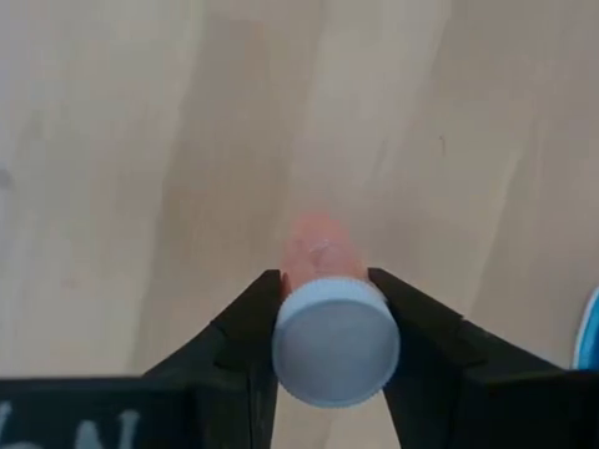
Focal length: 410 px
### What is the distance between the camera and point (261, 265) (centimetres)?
17.2 cm

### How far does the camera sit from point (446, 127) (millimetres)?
168 mm

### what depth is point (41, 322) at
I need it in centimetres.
17.0 cm

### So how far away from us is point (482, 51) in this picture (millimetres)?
165 mm

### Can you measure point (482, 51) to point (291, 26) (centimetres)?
7.9 cm

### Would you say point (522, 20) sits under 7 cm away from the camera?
no

